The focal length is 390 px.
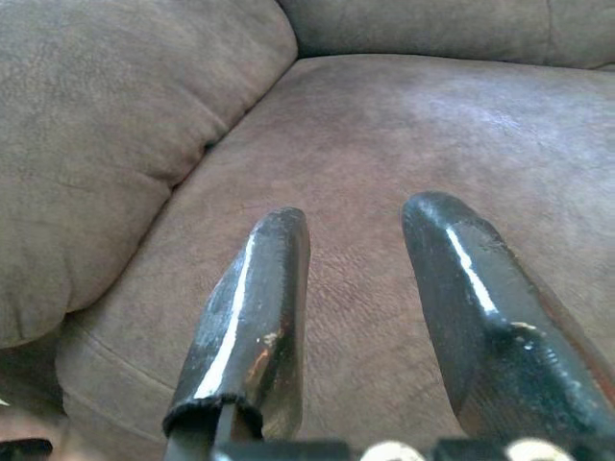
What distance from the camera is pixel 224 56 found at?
1.284ft

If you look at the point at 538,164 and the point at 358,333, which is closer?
the point at 358,333

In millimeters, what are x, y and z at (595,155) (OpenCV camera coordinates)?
(228, -56, 302)

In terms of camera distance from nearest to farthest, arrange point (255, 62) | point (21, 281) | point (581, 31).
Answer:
point (21, 281) < point (255, 62) < point (581, 31)

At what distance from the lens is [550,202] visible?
10.38 inches

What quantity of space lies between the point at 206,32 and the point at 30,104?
0.209 m

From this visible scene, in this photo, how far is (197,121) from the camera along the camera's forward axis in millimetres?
330

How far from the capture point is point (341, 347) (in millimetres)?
222

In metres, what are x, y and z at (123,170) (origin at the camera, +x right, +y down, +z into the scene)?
(-0.121, -0.037, 0.255)

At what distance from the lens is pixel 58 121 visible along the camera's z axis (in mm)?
231

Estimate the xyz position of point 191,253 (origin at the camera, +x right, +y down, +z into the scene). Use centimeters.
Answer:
(-7.9, 1.9, 26.3)

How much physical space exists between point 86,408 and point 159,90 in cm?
23.2

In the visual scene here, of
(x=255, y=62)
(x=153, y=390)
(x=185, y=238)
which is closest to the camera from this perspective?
(x=153, y=390)

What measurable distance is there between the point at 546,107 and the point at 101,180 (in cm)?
38.5

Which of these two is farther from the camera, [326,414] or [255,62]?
[255,62]

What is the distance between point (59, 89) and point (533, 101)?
1.316 ft

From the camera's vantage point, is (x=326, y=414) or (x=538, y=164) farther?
(x=538, y=164)

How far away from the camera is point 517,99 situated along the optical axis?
0.374 m

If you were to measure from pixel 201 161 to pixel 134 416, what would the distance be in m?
0.200

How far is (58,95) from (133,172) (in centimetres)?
6.2

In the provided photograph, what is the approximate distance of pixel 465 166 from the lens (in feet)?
0.958

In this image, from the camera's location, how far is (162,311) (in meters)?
0.244

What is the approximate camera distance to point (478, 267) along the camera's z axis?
0.064 metres
